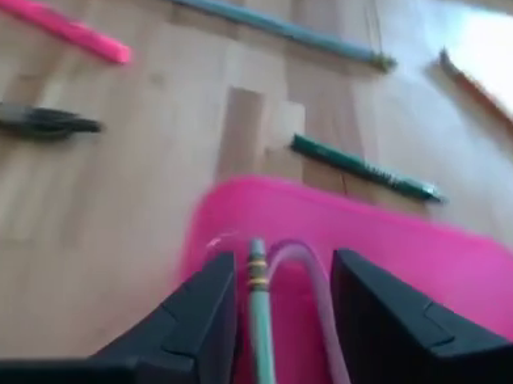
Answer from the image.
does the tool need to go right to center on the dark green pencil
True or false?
True
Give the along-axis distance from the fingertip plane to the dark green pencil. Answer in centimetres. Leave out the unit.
11.9
